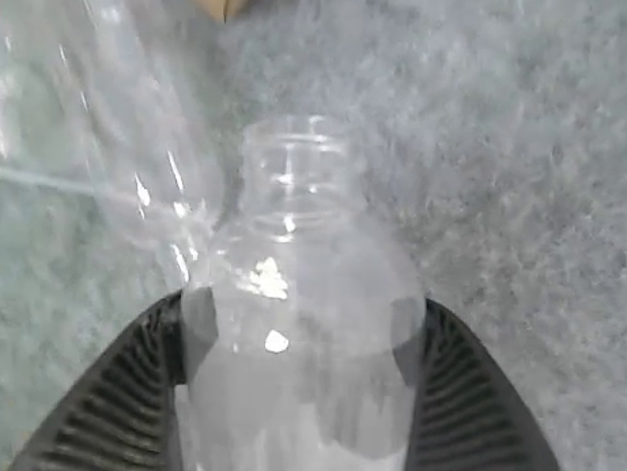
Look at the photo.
> Quick check: how far is the spot at [570, 285] from the spot at [26, 206]?
1. 49.2 in
2. 8.6 in
3. 27.5 in
4. 15.4 in
2
> How far from the spot at [544, 384] is the spot at [151, 8]?
1. 4.4 in
2. 16.9 in
3. 8.6 in
3
> For this image, determine the depth of the spot at [544, 384].
1. 27.7 in
2. 10.2 in
3. 6.2 in
4. 16.8 in
2
> Determine whether the spot at [563, 283] is located at a distance greater than 8 in from the camera.
1. Yes
2. No
1
